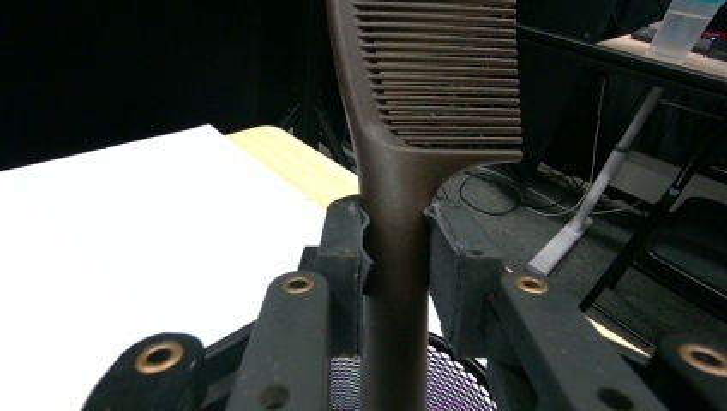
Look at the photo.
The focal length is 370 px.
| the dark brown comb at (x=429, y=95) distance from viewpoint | 9cm |
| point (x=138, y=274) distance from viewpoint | 27cm |
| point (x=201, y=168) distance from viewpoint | 40cm |
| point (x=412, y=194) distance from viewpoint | 9cm |
